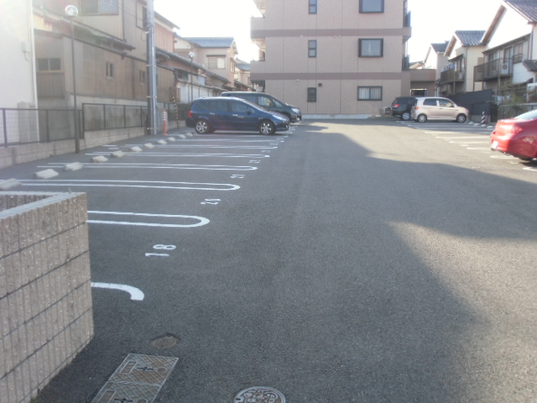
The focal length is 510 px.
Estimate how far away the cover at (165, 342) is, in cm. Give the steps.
Endpoints: (152, 345), (178, 338)
Real size ≈ 18.6 cm
Size in the image = sqrt((178 - 152)^2 + (345 - 338)^2) = 27 px
Distance from the camera = focal length * real size / size in the image = 510 * 18.6 / 27 = 351.3 cm
